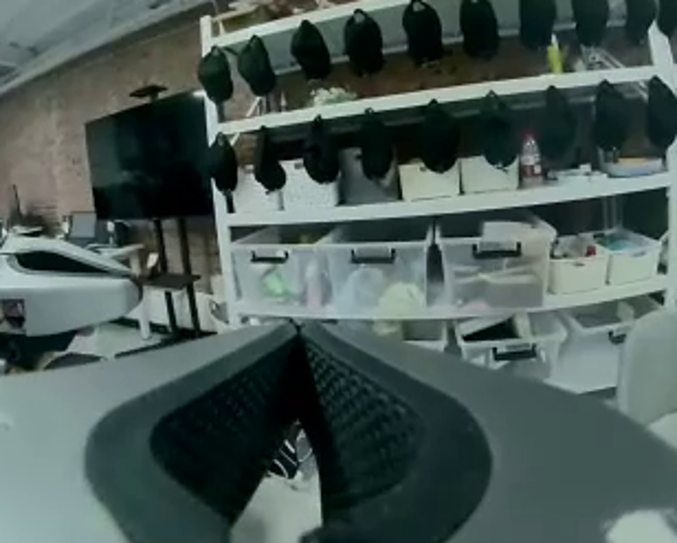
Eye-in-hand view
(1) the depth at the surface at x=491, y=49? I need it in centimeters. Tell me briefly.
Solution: 98cm.
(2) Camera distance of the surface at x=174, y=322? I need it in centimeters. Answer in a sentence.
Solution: Its depth is about 221cm.
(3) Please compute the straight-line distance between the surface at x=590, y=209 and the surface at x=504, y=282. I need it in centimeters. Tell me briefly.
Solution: About 93cm apart.
